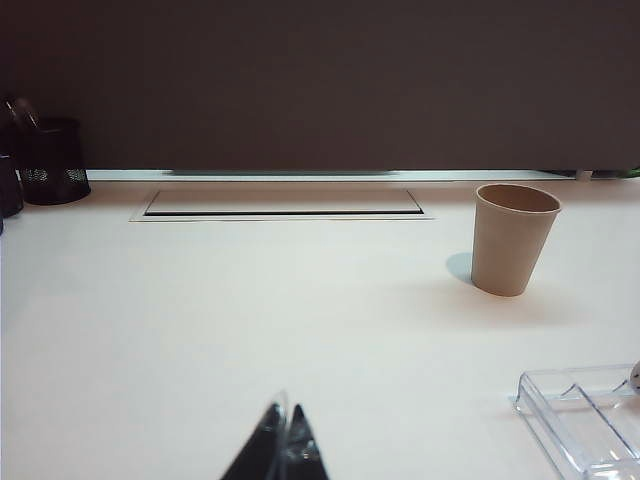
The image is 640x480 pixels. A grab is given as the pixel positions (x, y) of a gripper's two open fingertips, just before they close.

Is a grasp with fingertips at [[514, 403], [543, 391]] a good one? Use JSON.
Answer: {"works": true}

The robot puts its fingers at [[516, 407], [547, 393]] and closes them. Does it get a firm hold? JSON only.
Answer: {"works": true}

